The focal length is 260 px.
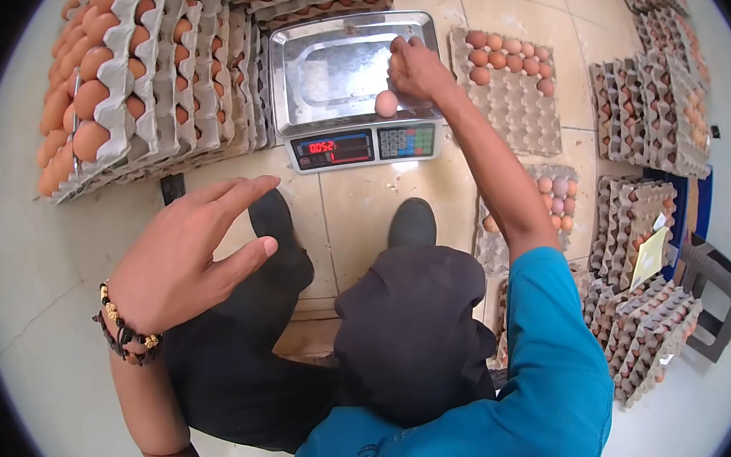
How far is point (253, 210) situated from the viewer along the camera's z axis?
57.1 centimetres

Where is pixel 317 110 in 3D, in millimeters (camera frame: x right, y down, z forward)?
(-92, -221, 452)

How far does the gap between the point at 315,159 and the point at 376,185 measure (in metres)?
0.15

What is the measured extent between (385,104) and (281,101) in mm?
202

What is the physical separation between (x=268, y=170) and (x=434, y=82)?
0.42m

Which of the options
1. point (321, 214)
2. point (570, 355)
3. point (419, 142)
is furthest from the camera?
point (321, 214)

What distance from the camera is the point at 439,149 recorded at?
53.8cm

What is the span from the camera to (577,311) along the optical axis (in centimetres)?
18.7

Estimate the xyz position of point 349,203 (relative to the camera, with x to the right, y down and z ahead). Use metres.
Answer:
(-0.037, -0.059, 0.609)

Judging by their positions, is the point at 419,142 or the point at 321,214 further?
the point at 321,214

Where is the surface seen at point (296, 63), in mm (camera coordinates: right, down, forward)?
(-139, -322, 430)

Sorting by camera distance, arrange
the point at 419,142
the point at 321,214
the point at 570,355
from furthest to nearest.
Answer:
the point at 321,214, the point at 419,142, the point at 570,355

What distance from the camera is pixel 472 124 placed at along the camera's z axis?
319mm

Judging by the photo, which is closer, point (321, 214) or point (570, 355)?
point (570, 355)

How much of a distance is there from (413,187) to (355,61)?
30.6cm

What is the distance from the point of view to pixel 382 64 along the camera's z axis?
0.43 metres

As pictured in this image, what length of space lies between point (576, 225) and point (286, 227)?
0.81m

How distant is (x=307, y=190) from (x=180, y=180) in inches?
15.05

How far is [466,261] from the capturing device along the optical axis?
22.5 cm

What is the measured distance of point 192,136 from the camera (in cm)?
27.7

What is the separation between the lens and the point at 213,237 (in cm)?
15.2

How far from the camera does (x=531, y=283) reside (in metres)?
0.23
